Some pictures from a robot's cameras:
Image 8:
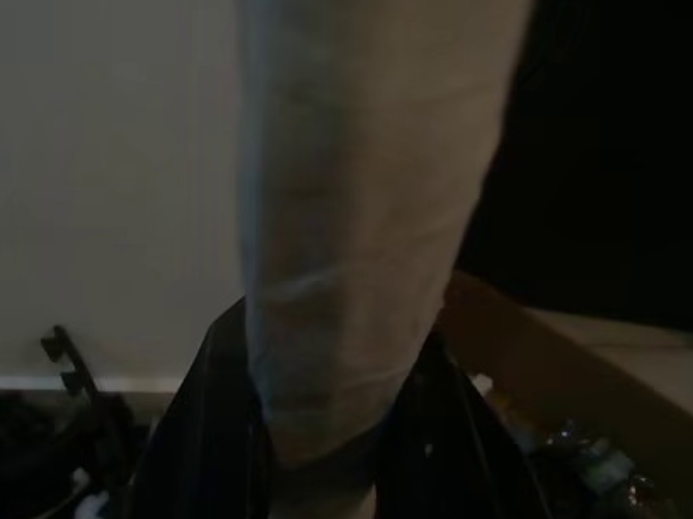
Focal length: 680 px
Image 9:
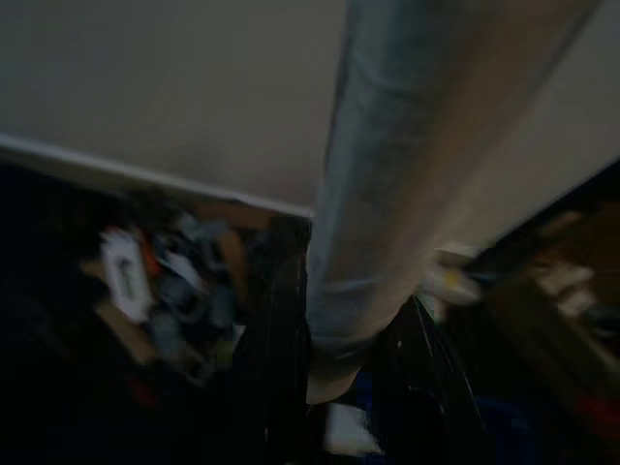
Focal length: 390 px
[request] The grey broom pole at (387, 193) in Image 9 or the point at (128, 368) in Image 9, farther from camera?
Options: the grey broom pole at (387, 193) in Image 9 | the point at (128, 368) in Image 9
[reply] the point at (128, 368) in Image 9
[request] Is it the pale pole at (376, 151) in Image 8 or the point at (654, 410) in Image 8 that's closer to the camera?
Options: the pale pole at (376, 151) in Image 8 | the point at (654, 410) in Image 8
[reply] the pale pole at (376, 151) in Image 8
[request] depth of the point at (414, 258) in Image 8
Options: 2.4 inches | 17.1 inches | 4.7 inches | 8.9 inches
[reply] 2.4 inches
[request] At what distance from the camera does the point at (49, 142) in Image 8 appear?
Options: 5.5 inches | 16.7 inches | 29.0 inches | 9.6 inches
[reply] 16.7 inches
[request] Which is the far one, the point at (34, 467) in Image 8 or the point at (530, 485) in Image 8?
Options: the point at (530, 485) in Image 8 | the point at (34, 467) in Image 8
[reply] the point at (34, 467) in Image 8
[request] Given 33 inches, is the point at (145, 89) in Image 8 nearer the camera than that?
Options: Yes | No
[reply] Yes
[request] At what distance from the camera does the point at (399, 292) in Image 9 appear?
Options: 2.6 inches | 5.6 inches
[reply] 2.6 inches
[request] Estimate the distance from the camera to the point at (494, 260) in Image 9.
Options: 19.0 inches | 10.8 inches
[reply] 19.0 inches
